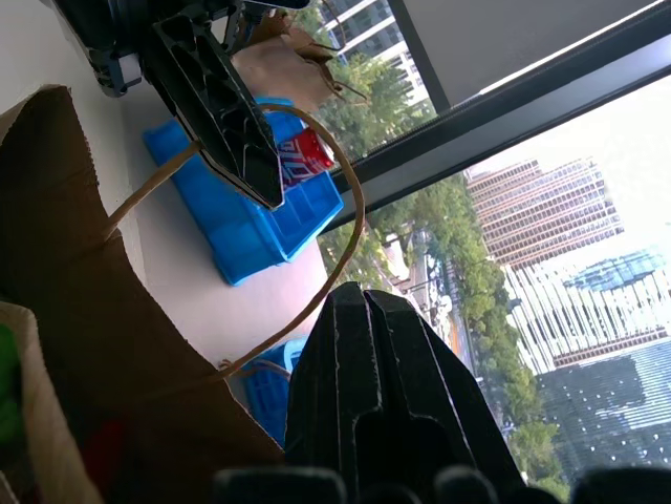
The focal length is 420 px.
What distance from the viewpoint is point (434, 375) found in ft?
0.21

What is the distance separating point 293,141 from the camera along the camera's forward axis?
0.57 meters

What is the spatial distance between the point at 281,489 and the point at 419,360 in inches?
1.18

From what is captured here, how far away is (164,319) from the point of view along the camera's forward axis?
19.4 centimetres

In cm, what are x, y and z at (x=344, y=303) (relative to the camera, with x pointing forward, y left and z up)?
(8.0, -0.3, -1.0)

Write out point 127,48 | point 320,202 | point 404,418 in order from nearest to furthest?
point 404,418
point 127,48
point 320,202

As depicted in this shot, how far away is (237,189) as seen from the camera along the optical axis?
6.02 inches

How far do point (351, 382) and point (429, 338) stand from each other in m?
0.02

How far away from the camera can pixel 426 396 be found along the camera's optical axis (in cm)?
6.1

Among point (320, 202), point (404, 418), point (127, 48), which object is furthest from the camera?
point (320, 202)

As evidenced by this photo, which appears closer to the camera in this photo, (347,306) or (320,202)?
(347,306)

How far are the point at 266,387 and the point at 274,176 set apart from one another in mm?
306

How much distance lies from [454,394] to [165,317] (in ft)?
0.53

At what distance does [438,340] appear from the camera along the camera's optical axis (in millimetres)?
71

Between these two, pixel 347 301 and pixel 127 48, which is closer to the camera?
pixel 347 301

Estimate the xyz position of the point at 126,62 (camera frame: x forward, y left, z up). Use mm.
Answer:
(155, 77, 71)

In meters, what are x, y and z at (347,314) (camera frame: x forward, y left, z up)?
(0.077, -0.003, -0.012)

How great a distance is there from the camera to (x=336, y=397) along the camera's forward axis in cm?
6.1

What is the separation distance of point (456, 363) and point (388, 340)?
0.46 inches

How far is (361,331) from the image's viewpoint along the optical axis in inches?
2.86

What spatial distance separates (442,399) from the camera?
0.06 m

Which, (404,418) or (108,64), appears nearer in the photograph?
(404,418)

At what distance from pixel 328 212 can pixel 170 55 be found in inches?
19.46
